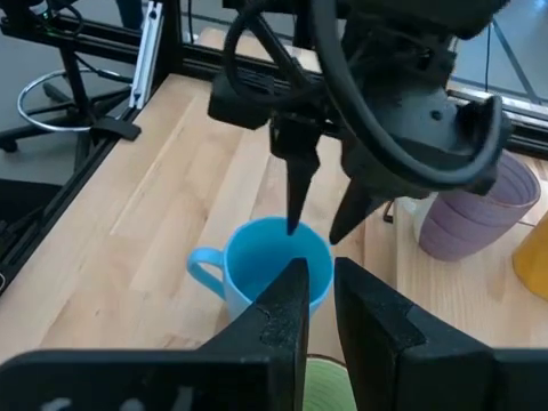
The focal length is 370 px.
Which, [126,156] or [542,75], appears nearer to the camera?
[126,156]

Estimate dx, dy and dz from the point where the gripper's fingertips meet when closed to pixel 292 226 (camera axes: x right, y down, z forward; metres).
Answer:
(-0.001, -0.004, 0.163)

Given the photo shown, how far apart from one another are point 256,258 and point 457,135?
223mm

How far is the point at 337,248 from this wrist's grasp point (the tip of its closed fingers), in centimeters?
32.4

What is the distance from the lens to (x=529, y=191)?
31.3 centimetres

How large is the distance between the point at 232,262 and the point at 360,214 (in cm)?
11.3

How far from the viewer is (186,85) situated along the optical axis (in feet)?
1.967

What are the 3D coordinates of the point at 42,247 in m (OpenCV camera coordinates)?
(-0.233, 0.042, 0.382)

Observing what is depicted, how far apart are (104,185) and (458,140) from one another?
0.400 meters

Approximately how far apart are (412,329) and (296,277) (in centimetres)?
3.3

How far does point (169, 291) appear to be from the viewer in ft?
1.205

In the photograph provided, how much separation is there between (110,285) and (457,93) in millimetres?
670

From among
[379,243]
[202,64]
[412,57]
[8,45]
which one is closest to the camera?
[412,57]

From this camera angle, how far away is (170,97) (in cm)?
57.4

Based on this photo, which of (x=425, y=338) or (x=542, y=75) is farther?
(x=542, y=75)

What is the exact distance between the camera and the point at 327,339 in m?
0.354

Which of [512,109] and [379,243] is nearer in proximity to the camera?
[379,243]

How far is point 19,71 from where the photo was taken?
75.48 inches

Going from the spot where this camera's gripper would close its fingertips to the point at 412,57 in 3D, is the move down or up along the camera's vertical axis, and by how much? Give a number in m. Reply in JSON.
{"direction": "up", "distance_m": 0.095}

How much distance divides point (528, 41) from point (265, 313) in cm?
418.6

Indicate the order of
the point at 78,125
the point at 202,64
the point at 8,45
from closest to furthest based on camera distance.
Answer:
the point at 202,64 < the point at 78,125 < the point at 8,45

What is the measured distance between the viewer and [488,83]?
8.486 ft

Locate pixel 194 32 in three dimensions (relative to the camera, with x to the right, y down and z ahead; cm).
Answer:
(-14.7, -32.2, 69.6)

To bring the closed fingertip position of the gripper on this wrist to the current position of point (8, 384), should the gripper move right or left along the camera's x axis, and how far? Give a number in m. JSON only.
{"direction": "left", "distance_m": 0.041}

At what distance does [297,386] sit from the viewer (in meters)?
0.069

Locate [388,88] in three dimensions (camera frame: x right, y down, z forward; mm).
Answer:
(56, -57, 178)

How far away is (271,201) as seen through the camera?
0.462 m
